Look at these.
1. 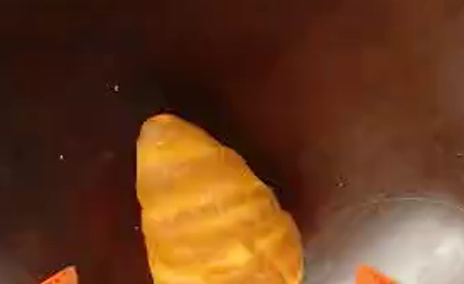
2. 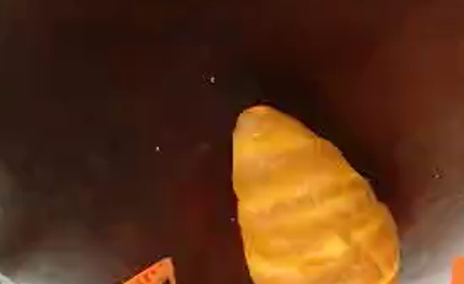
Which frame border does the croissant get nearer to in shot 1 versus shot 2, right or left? left
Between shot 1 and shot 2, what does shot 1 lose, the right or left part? left
